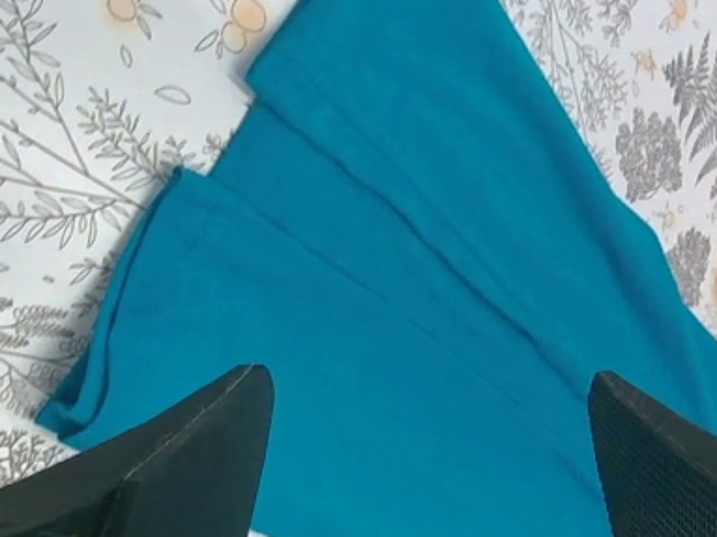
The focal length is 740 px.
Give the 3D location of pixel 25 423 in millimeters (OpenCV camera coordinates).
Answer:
(-101, 48, 232)

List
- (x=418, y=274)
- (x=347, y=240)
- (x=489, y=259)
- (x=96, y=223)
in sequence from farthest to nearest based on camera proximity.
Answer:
(x=489, y=259)
(x=418, y=274)
(x=347, y=240)
(x=96, y=223)

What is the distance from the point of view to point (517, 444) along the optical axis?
37.1cm

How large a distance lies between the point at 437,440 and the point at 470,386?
0.099ft

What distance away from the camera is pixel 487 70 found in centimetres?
31.3

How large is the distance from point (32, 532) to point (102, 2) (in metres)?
0.195

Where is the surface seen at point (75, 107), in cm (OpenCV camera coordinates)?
(-8.3, -4.7, 22.8)

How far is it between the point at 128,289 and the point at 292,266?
61 mm

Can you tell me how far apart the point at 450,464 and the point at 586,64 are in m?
0.209

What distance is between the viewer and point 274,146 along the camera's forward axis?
264 mm

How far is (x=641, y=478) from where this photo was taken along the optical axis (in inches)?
4.19

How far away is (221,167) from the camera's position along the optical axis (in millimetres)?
255

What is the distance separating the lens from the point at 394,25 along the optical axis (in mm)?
284

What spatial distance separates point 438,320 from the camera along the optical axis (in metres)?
0.324

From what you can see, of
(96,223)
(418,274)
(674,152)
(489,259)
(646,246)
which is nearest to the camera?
(96,223)

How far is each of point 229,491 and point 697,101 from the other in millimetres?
405

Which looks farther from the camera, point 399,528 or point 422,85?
point 399,528

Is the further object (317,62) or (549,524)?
(549,524)

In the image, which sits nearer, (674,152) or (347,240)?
(347,240)

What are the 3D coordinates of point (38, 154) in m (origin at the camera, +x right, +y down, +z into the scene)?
(-0.092, -0.033, 0.224)

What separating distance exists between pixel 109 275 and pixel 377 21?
13.3cm

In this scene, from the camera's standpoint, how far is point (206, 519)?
11.2cm

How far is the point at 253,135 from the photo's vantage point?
0.851ft
